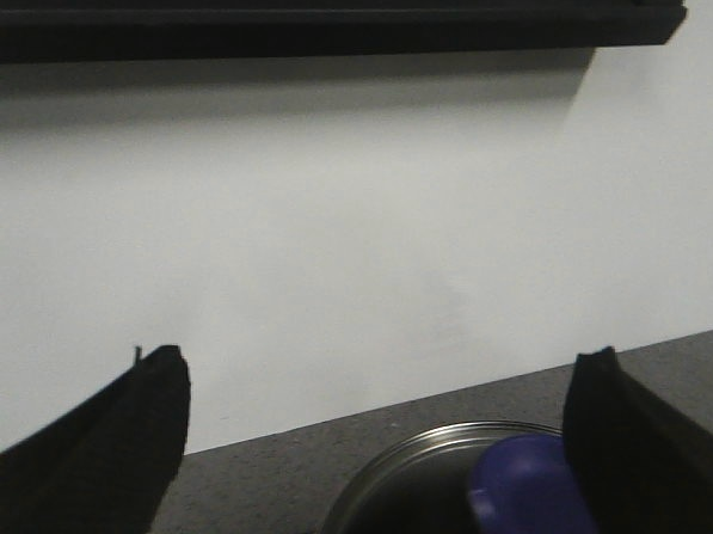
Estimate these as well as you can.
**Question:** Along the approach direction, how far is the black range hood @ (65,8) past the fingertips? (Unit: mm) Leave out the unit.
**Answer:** 180

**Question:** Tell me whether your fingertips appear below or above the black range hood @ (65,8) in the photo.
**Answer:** below

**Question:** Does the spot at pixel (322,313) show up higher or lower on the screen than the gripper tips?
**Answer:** higher

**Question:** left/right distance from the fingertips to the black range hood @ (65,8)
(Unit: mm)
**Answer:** left by 136

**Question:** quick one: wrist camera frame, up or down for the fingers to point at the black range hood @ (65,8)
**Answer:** up

